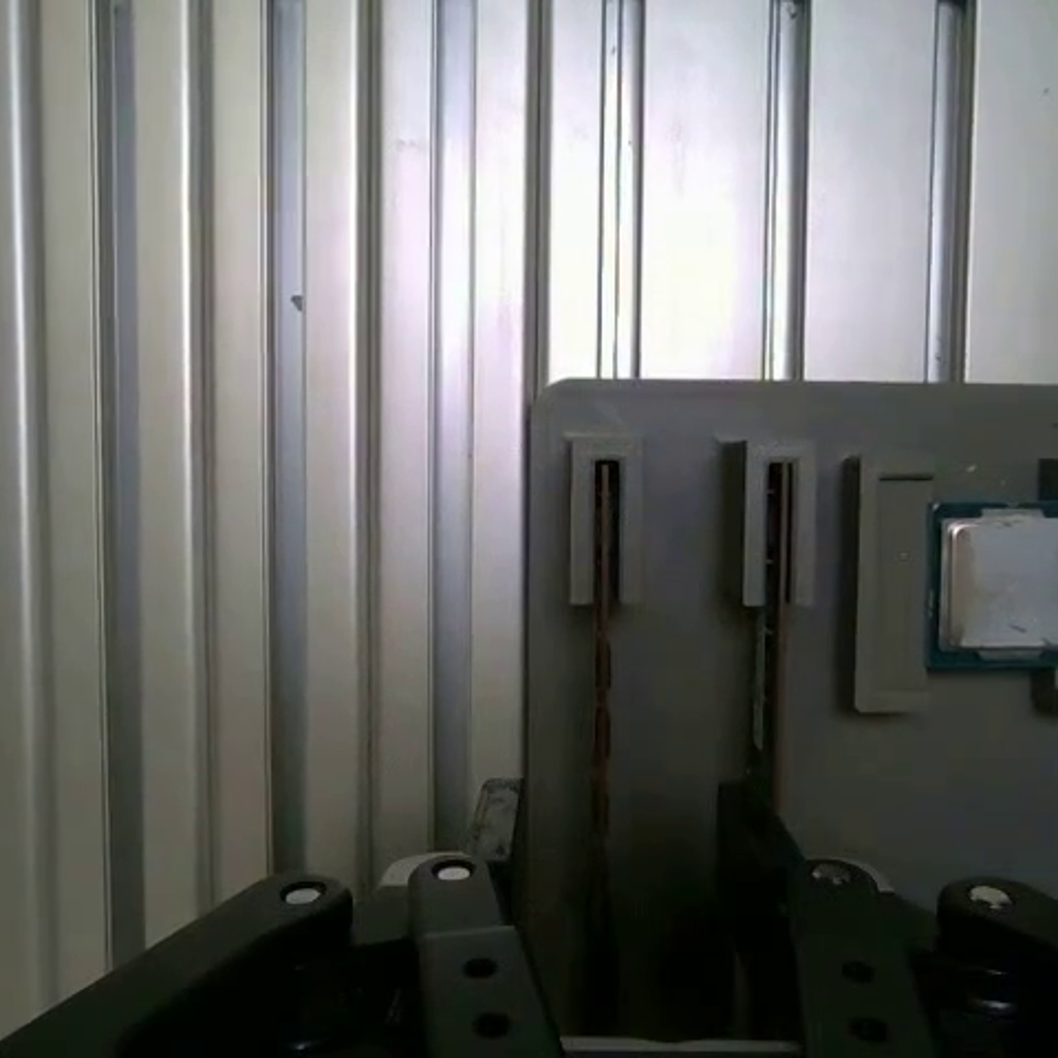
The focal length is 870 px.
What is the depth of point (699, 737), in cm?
20.5
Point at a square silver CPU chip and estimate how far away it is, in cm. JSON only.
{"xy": [1008, 583], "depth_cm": 19.2}
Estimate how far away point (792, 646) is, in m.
0.204
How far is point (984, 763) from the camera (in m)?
0.206
